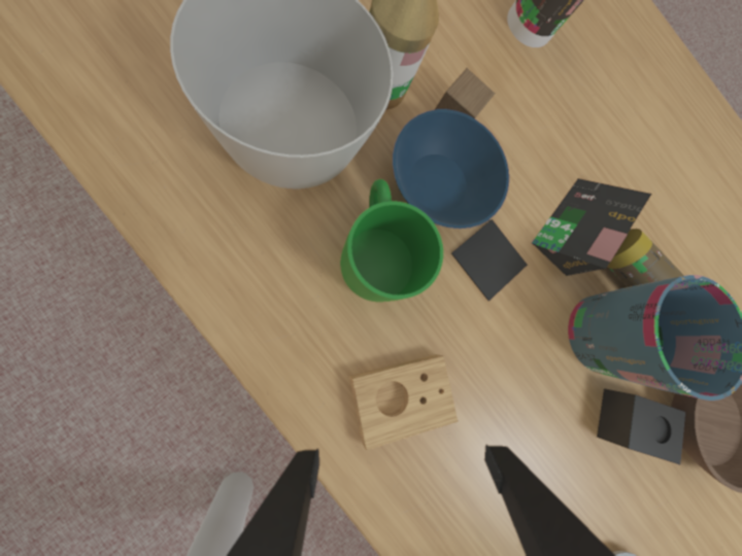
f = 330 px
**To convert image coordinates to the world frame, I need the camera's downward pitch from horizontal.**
75 degrees

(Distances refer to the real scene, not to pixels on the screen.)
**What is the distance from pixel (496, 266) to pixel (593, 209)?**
12.4 centimetres

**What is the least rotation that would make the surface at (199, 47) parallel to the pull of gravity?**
9 degrees

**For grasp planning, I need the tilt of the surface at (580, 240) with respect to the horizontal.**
41 degrees

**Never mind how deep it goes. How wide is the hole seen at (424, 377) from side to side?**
0.7 centimetres

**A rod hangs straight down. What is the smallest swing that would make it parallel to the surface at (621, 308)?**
5 degrees

